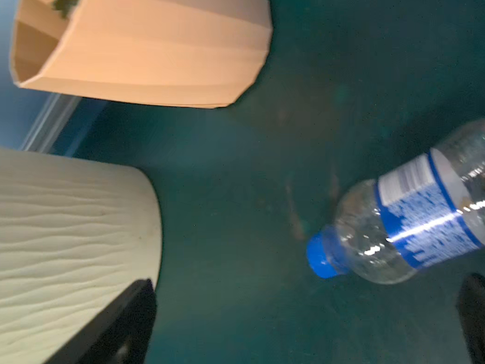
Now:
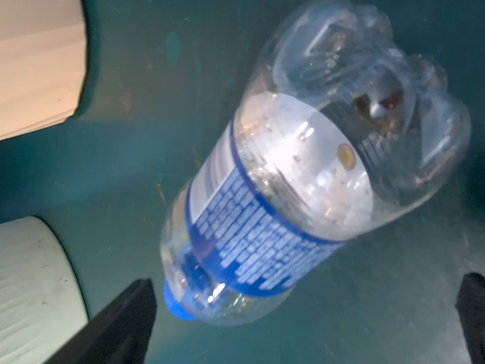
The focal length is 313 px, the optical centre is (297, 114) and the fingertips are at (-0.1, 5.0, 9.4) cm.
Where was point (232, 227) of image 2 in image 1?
[420, 213]
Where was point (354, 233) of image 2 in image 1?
out of view
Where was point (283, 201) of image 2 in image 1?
[463, 208]
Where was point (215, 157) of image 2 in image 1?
[410, 172]
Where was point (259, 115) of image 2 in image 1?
[460, 161]
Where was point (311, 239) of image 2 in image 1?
[469, 235]
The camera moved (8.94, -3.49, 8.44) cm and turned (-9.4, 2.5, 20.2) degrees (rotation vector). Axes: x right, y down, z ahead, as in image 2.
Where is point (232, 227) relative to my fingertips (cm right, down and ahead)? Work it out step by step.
In image 1: (420, 213)
Lens distortion: small
With the camera's turn undone = (420, 213) rotated by (9.4, -2.5, -20.2) degrees = (418, 115)
Disparity in x = 418 - 232 = 186 px
Pixels from centre = 418 - 297 = 121 px
Depth = (focal length × move right - pixels from centre × move ahead) / disparity = (313 × 8.94 - 121 × 8.44) / 186 = (2798.22 - 1021.24) / 186 = 1776.98 / 186 = 9.6 cm
Right of the camera ≈ -2.0 cm
Down from the camera ≈ 3.2 cm
From the fingertips = (right, down, depth) - fingertips = (-2.0, 3.2, 9.6) - (-0.1, 5.0, 9.4) = (-1.9, -1.8, 0.2) cm
Between the fingers? maybe
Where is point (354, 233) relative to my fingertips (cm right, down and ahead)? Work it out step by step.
In image 1: out of view, so can't triangulate
Depth by eye ≈ 8.9 cm
Right of the camera ≈ 1.6 cm
Down from the camera ≈ 3.2 cm
From the fingertips = (right, down, depth) - fingertips = (1.6, 3.2, 8.9) - (-0.1, 5.0, 9.4) = (1.7, -1.8, -0.5) cm
Between the fingers? no
